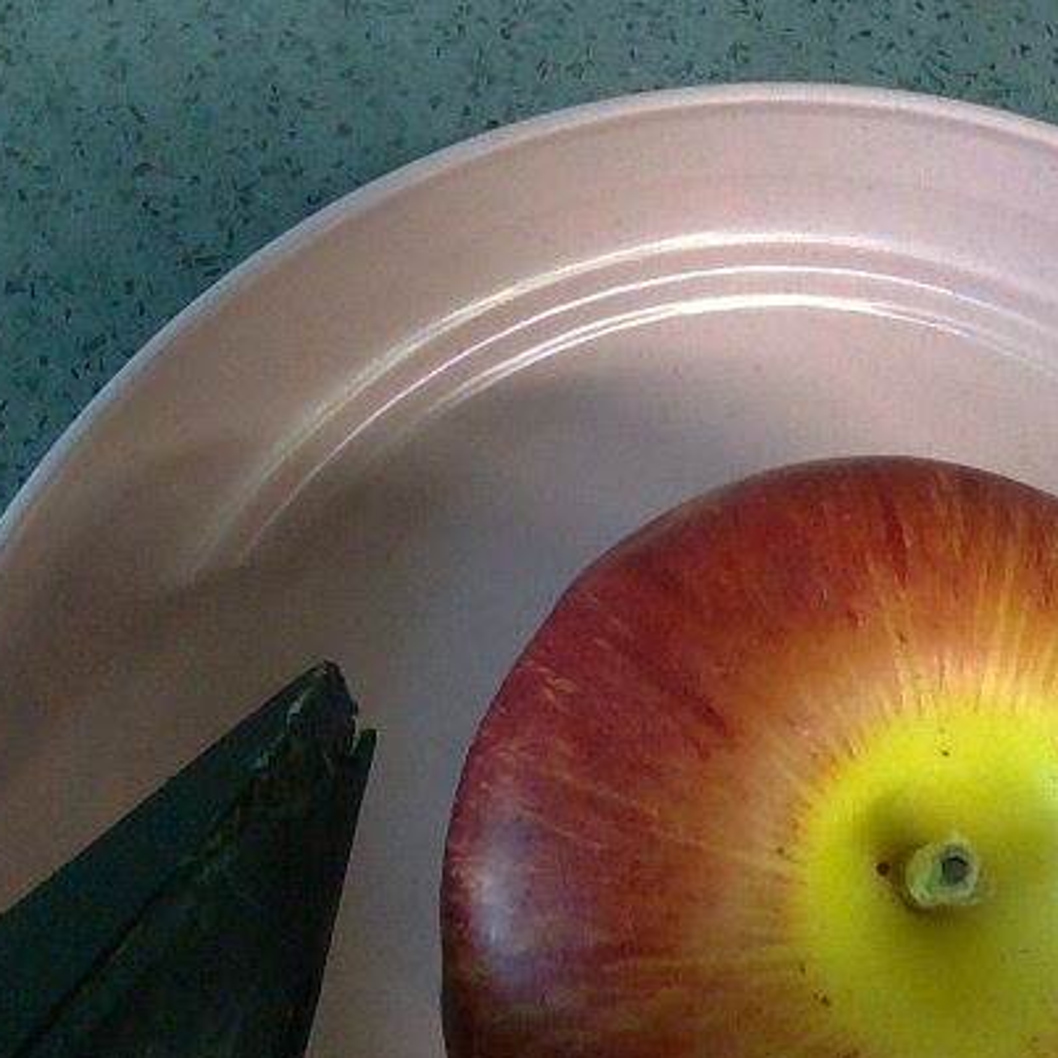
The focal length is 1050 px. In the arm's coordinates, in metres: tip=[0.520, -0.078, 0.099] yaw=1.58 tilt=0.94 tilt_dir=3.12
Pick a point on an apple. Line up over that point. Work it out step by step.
Apple: at (893, 785)
Where the gripper would land: (772, 678)
Gap right in the image ≈ 0.005 m
Gap up in the image ≈ -0.013 m
Image right, in the arm's axes = (cos(yaw), sin(yaw)) = (cos(1.58), sin(1.58)) = (-0.009, 1.000)
Image up, in the arm's axes = (-sin(yaw), cos(yaw)) = (-1.000, -0.009)
Move = gap right × image right + gap up × image up = 0.005 × (-0.009, 1.000) + (-0.013) × (-1.000, -0.009) = (0.013, 0.005) m
Goal = tip + move = (0.520, -0.078) + (0.013, 0.005) = (0.533, -0.073) m
Distance to move = √(0.013² + 0.005²) = 0.014 m
Lined up before the move (within 0.02 m)? 0.014 < 0.02, so yes
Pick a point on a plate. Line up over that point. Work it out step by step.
Plate: at (627, 311)
Where the gripper would land: (772, 678)
Gap right in the image ≈ -0.015 m
Gap up in the image ≈ 0.056 m
Image right, in the arm's axes = (cos(yaw), sin(yaw)) = (cos(1.58), sin(1.58)) = (-0.009, 1.000)
Image up, in the arm's axes = (-sin(yaw), cos(yaw)) = (-1.000, -0.009)
Move = gap right × image right + gap up × image up = -0.015 × (-0.009, 1.000) + 0.056 × (-1.000, -0.009) = (-0.056, -0.016) m
Goal = tip + move = (0.520, -0.078) + (-0.056, -0.016) = (0.464, -0.094) m
Distance to move = √((-0.056)² + (-0.016)²) = 0.058 m
Lined up before the move (within 0.02 m)? 0.058 ≥ 0.02, so no
